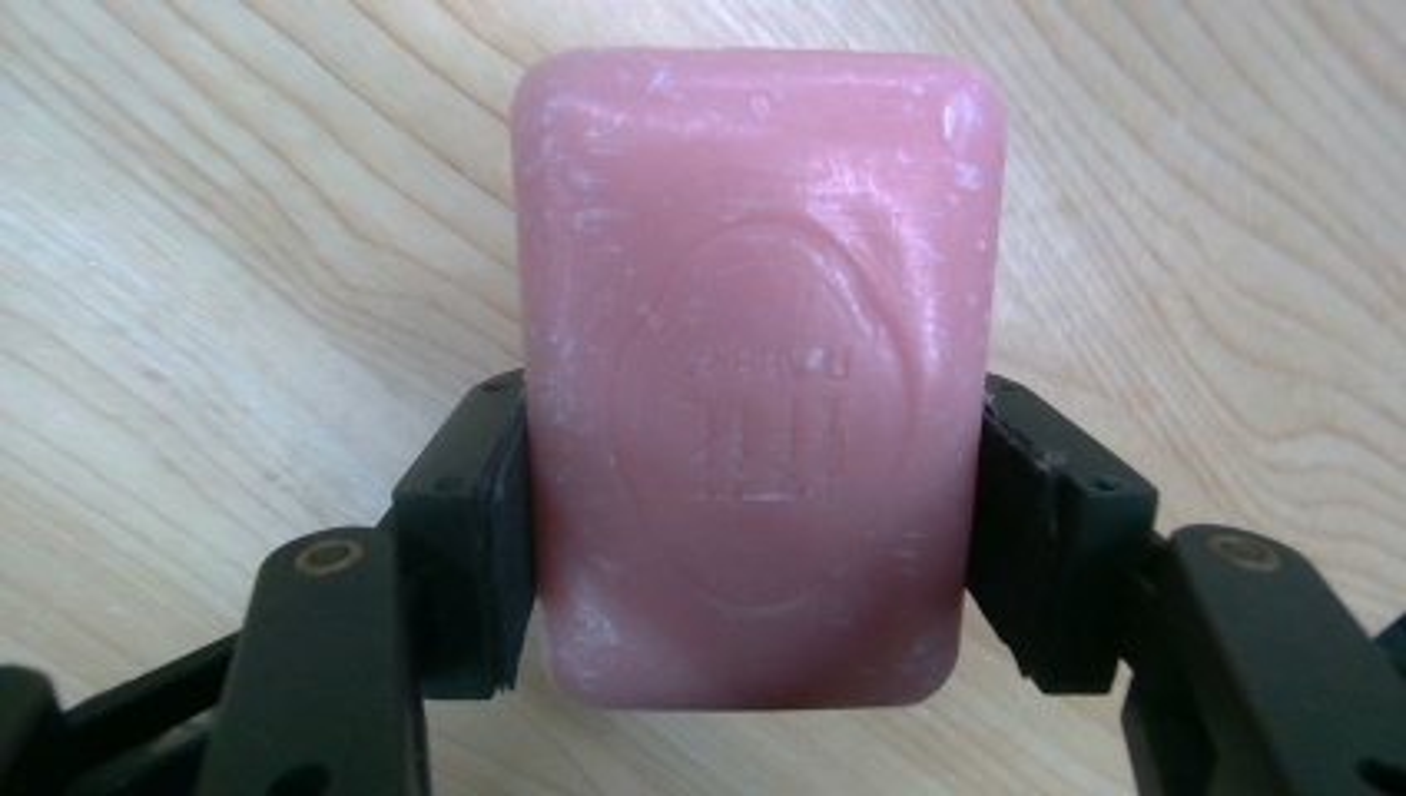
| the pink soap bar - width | 47 millimeters |
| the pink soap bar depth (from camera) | 72 millimeters |
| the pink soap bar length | 69 millimeters |
